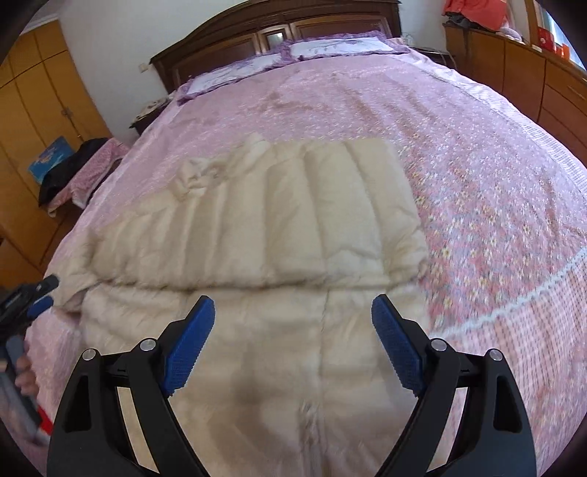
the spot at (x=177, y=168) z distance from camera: 449 millimetres
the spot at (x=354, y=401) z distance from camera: 111 millimetres
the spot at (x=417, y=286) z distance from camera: 160 millimetres
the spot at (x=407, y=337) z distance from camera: 74 millimetres
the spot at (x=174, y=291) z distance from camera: 216 millimetres
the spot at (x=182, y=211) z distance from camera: 265 millimetres
